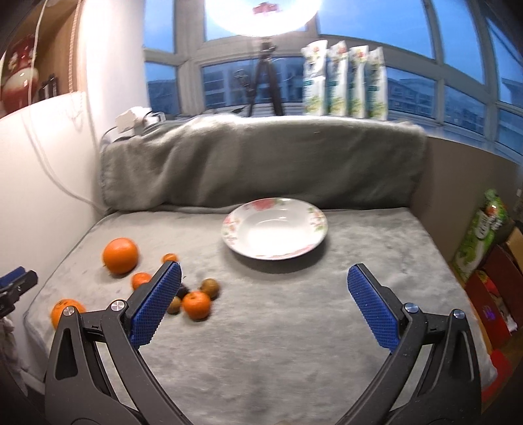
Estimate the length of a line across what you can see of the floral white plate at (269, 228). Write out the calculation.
Actual span: about 18.1 cm
Edges: (221, 228), (327, 228)
Span in the image = 327 - 221 = 106 px
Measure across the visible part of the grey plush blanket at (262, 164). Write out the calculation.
Actual span: about 16.6 cm
Edges: (262, 118), (263, 197)
Span in the image = sqrt((263 - 262)^2 + (197 - 118)^2) = 79 px
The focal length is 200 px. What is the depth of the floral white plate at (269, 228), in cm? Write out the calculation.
Depth = focal length * actual span / span in the image = 200 * 18.1 / 106 = 34.2 cm
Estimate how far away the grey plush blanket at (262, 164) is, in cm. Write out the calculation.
Depth = focal length * actual span / span in the image = 200 * 16.6 / 79 = 42.0 cm
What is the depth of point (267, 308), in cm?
23.4
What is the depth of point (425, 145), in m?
0.319
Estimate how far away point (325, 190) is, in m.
0.412
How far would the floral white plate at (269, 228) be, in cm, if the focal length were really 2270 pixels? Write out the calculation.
Depth = focal length * actual span / span in the image = 2270 * 18.1 / 106 = 387.6 cm
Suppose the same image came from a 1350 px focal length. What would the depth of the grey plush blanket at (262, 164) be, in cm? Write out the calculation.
Depth = focal length * actual span / span in the image = 1350 * 16.6 / 79 = 283.7 cm
